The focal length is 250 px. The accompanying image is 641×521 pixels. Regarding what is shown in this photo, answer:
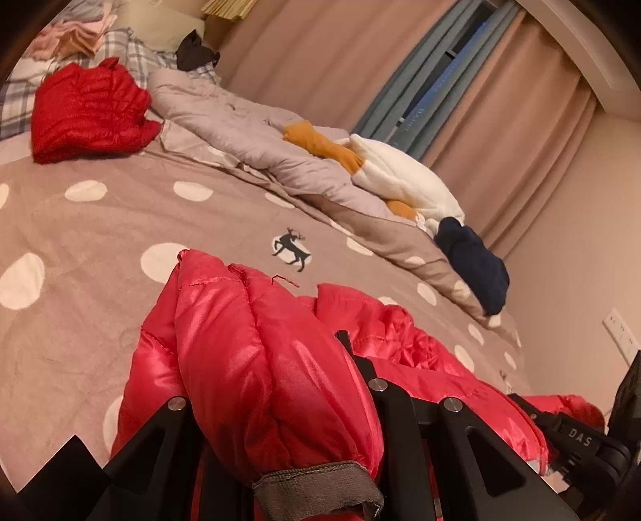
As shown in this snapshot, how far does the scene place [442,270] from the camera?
1.890 ft

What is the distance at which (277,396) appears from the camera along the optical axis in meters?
0.057

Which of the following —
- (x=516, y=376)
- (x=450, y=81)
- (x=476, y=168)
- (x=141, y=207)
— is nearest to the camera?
(x=141, y=207)

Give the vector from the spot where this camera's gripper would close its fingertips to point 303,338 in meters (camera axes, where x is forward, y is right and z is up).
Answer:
(-0.057, -0.005, 0.016)

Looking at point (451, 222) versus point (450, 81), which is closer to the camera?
point (451, 222)

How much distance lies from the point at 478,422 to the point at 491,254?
2.493 ft

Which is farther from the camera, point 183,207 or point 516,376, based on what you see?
point 516,376

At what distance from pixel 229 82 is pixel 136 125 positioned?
1146 millimetres

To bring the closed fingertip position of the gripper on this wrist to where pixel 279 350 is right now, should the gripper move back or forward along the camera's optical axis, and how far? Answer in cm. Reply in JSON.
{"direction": "back", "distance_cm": 6.3}

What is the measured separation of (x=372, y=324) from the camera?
19.7 centimetres

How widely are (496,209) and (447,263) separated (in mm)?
1014

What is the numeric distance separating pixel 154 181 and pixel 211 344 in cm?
37.6

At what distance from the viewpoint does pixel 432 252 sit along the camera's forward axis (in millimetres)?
562

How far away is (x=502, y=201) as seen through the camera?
115.2 cm

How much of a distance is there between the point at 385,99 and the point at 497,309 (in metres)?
1.110

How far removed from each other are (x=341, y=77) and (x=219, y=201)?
1171 mm

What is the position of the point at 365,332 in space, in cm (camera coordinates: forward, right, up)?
(18.8, 3.6, -4.5)

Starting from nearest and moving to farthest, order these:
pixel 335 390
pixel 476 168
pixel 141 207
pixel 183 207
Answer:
pixel 335 390 → pixel 141 207 → pixel 183 207 → pixel 476 168

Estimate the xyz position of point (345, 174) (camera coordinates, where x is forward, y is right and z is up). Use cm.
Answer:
(62.7, 6.8, 27.3)

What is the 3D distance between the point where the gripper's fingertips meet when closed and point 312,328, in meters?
0.053

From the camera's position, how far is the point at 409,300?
1.526ft

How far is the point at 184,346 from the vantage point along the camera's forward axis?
0.073 metres

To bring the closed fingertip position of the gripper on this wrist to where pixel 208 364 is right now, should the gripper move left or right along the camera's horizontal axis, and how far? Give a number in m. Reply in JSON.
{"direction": "left", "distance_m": 0.033}

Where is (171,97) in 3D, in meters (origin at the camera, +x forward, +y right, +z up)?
(0.501, -0.449, 0.537)

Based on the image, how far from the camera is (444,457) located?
0.053 meters

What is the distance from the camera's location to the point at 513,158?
3.289 feet
